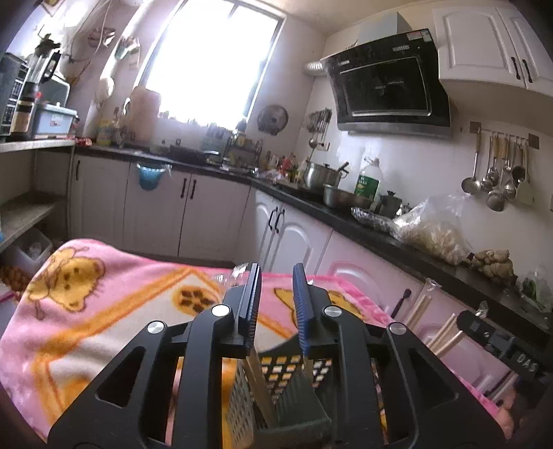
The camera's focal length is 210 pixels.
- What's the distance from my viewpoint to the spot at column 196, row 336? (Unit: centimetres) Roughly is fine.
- 6 cm
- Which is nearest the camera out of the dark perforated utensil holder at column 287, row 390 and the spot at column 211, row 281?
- the dark perforated utensil holder at column 287, row 390
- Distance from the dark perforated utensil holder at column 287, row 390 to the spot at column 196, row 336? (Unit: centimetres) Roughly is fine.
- 17 cm
